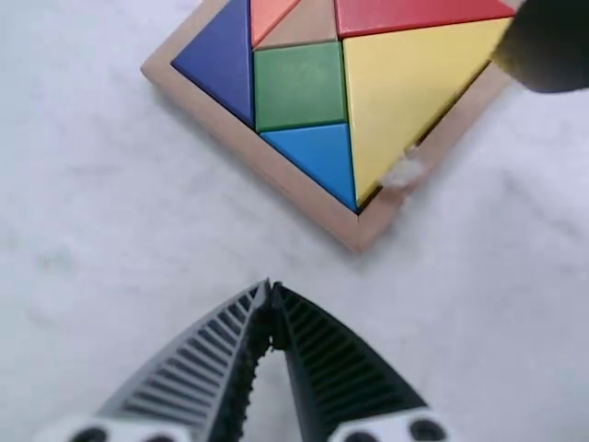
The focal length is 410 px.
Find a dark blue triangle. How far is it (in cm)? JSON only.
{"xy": [220, 55], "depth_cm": 17.0}
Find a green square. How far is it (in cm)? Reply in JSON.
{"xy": [300, 84], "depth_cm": 16.2}
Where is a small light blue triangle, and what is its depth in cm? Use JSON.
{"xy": [317, 152], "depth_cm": 15.6}
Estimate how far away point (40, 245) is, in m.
0.183
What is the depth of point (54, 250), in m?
0.181
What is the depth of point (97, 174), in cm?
18.5
